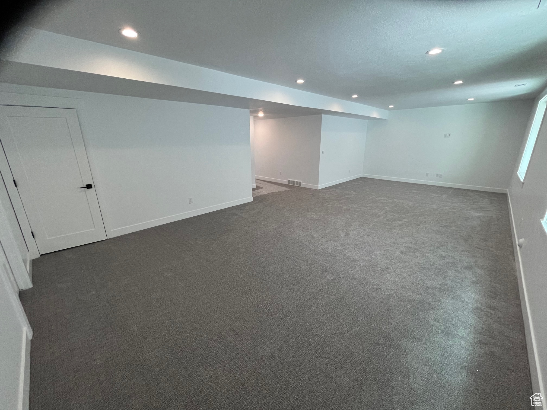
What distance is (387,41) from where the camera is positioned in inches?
87.7

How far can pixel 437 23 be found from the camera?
6.22ft

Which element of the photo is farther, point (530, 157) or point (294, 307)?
point (530, 157)

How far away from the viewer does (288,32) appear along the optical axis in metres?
2.05

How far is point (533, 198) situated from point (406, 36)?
8.55 feet

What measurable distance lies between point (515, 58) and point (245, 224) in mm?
4381

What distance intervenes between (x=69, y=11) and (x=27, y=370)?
268 cm

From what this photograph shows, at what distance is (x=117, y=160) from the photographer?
3.53 m

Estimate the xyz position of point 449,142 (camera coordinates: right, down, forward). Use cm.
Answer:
(557, -199, 687)

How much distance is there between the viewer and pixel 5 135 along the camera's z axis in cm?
270

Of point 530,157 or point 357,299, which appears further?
point 530,157

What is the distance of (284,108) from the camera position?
5008 millimetres

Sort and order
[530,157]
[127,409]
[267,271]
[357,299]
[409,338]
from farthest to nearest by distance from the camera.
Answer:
[530,157]
[267,271]
[357,299]
[409,338]
[127,409]

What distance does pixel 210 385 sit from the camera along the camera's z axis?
4.78 feet

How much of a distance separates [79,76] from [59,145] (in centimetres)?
124

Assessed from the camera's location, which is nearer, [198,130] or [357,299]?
[357,299]

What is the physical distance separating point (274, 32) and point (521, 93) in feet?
19.9

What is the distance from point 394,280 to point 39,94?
16.4 feet

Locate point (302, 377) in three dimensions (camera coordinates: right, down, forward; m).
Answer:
(0.20, 1.18, 1.49)

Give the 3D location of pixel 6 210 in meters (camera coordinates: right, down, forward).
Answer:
(-3.36, 0.07, 2.73)

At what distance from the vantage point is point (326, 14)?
5.76ft

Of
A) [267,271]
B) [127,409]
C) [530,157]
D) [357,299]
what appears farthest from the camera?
[530,157]

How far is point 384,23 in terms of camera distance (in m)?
1.89
